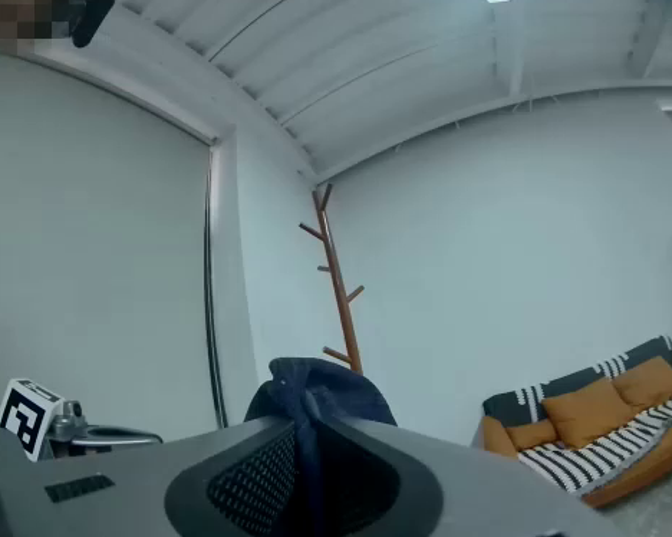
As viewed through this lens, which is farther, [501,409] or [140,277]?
[501,409]

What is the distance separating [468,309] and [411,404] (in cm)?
71.9

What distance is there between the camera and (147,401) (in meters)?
0.480

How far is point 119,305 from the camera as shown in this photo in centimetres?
52.4

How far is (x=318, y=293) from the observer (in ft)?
4.168

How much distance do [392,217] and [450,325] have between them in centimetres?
84.1

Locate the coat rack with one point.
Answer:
(339, 279)

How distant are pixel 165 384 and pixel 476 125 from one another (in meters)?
2.420

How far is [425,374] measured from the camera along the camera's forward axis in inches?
49.01

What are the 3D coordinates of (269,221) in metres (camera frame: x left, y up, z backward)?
(0.332, 0.241, -1.063)

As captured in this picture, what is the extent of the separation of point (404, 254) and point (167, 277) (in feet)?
4.509

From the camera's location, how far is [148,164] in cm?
75.7

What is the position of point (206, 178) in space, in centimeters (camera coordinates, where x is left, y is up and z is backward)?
(68.8, 50.8, -103.8)

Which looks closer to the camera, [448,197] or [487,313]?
[487,313]

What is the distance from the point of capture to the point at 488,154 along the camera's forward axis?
134.3cm

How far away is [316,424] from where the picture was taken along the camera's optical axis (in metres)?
0.086

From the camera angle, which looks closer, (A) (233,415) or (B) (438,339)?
(A) (233,415)

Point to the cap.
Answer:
(315, 382)

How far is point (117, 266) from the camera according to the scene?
55.1cm
